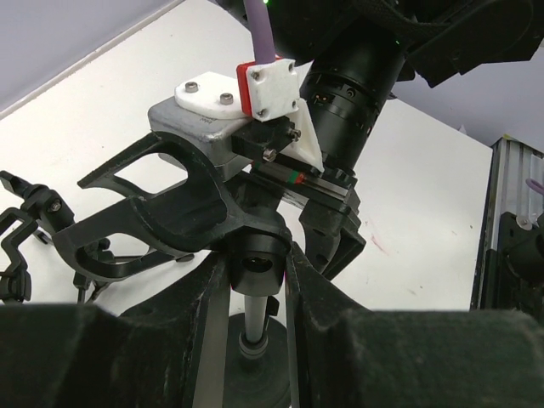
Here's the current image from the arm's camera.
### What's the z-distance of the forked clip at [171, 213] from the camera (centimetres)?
11.0 cm

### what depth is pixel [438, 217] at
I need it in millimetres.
544 mm

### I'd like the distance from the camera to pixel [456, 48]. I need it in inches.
6.7 in

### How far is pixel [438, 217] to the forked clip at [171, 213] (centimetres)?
53.0 cm

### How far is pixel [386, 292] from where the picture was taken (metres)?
0.455 m

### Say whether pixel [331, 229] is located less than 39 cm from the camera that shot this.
yep

